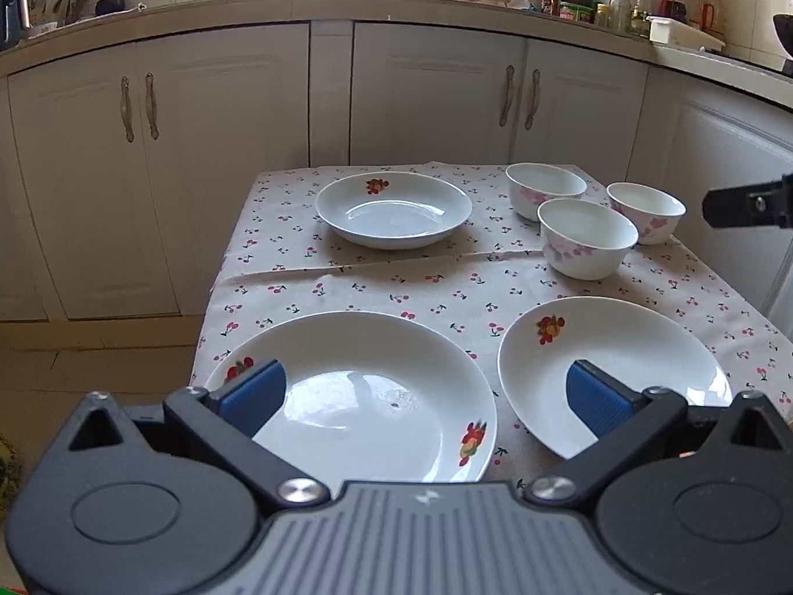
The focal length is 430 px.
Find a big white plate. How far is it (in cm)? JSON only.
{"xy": [378, 210], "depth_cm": 54.1}
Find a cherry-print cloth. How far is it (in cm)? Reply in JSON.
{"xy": [472, 283], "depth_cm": 41.9}
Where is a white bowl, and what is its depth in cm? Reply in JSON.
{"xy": [587, 255], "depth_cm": 39.2}
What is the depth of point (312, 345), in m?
0.304
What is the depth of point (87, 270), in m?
0.847
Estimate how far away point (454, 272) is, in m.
0.434
